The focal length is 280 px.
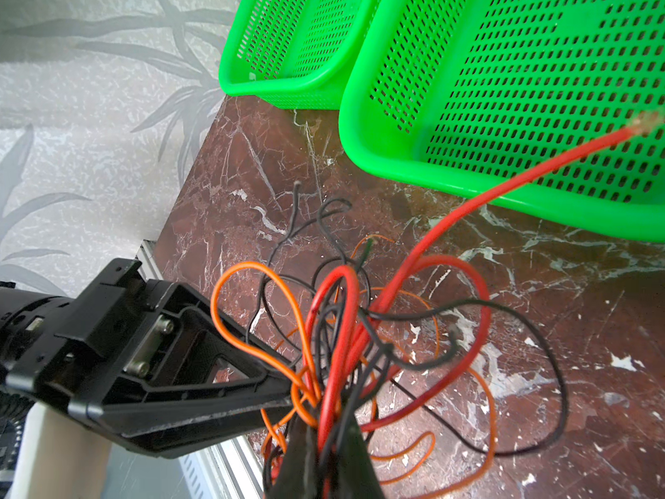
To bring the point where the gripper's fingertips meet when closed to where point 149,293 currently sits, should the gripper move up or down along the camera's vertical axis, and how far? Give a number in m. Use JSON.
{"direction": "up", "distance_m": 0.029}

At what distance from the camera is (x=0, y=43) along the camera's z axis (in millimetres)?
420

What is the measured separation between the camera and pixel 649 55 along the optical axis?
8.52 inches

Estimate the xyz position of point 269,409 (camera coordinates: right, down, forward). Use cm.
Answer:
(-3.3, 7.8, 14.4)

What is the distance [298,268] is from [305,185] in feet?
0.369

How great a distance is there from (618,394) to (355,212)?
0.841 ft

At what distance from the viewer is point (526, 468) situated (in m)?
0.206

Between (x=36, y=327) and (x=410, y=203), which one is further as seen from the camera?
(x=410, y=203)

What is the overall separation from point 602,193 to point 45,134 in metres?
0.790

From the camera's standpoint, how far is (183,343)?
0.143 metres

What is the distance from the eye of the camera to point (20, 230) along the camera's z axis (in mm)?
526

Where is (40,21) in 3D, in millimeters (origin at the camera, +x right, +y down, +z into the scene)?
(-469, -343, 436)

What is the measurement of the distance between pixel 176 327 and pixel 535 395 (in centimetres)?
25.1

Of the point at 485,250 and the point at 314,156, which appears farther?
the point at 314,156

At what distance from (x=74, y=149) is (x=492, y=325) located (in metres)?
0.738

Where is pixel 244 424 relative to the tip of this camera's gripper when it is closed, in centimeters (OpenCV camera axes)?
(-4.2, 3.5, 5.1)

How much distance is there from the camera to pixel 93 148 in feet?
1.790

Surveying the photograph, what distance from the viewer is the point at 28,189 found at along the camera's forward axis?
51.0cm

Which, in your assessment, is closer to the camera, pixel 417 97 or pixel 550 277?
pixel 550 277

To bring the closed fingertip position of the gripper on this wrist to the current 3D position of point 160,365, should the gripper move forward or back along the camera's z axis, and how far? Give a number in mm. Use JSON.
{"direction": "forward", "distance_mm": 37}

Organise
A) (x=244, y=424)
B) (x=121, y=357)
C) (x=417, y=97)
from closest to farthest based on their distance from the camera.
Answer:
(x=121, y=357)
(x=244, y=424)
(x=417, y=97)

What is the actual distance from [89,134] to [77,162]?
0.189 ft

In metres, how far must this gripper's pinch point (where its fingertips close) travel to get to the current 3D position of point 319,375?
0.013

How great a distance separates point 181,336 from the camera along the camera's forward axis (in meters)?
0.142

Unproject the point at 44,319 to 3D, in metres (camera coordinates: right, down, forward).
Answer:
(-0.156, 0.036, 0.145)

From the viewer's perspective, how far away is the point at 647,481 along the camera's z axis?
0.176 metres

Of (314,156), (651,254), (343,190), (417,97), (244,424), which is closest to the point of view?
(244,424)
